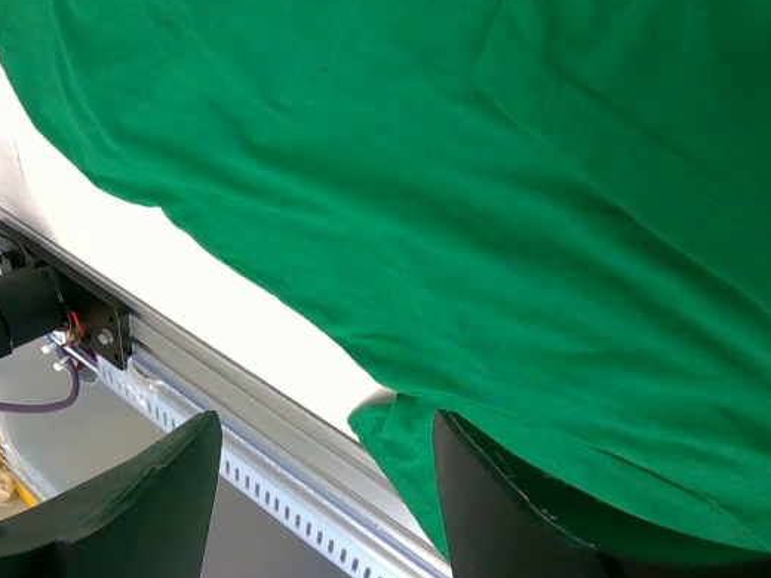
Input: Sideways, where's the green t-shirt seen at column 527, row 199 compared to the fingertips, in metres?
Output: Right 0.077 m.
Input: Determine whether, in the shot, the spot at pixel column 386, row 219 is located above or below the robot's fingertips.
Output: Above.
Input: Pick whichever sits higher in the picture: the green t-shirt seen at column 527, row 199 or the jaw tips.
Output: The green t-shirt seen at column 527, row 199.
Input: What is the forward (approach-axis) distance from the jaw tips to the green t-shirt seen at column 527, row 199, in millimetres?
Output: 107 mm.
